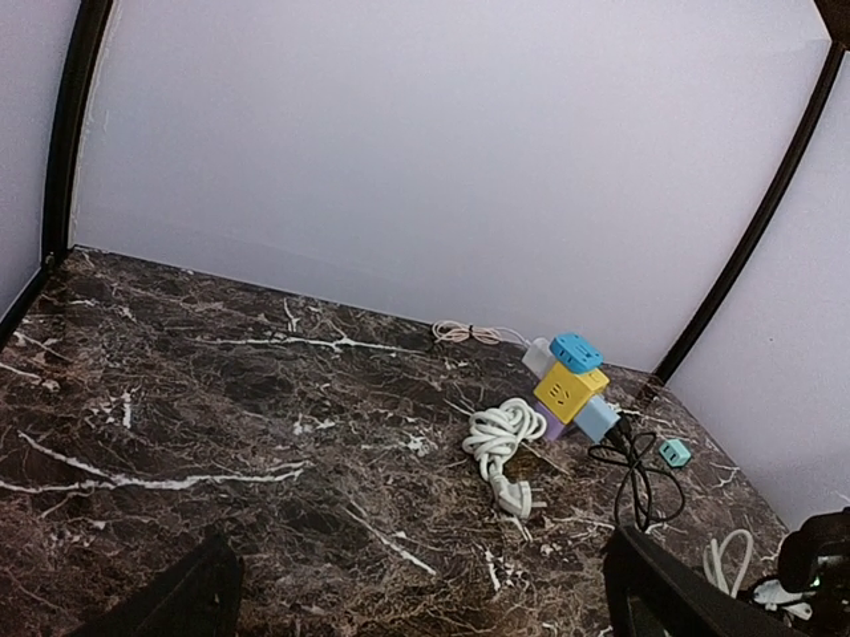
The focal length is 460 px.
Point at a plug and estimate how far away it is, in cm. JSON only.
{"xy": [514, 498], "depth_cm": 37.9}
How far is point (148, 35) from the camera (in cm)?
38.0
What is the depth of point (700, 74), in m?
0.59
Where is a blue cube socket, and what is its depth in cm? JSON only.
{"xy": [577, 354], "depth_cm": 50.4}
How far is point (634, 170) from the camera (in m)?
0.66
